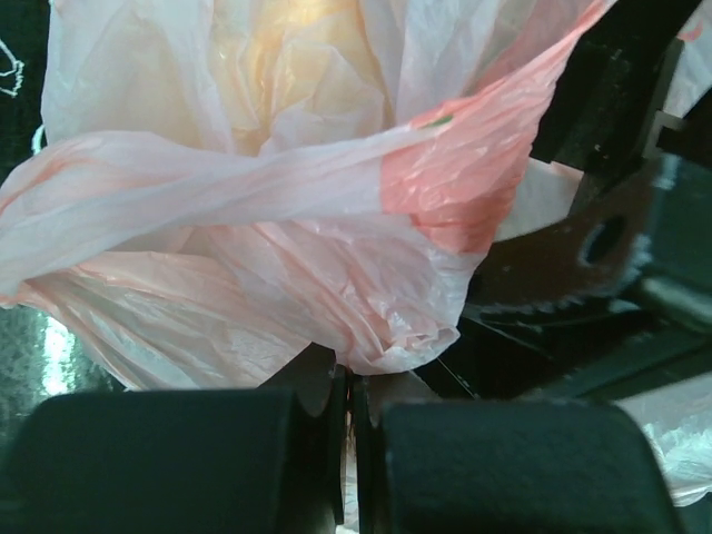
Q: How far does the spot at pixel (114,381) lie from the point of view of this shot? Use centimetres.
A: 18 cm
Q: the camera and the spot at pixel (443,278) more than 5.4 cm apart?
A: Yes
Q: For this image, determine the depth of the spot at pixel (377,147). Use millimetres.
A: 87 mm
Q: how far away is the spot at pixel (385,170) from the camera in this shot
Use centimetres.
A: 9 cm
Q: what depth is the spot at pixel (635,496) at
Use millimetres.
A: 30 mm
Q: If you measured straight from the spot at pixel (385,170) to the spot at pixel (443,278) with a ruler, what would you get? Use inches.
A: 1 in
